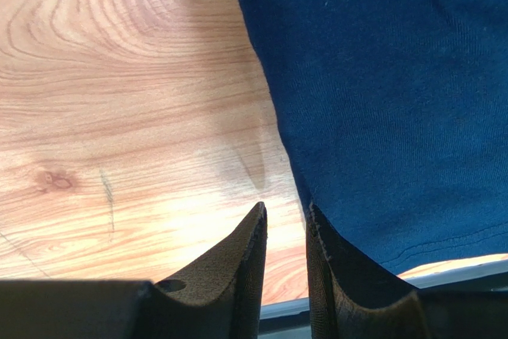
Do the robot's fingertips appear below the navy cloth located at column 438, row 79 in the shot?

Yes

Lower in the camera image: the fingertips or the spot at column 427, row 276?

The spot at column 427, row 276

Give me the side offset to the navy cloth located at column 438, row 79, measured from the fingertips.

4.9cm right

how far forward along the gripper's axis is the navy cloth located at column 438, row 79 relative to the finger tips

About 1.9cm

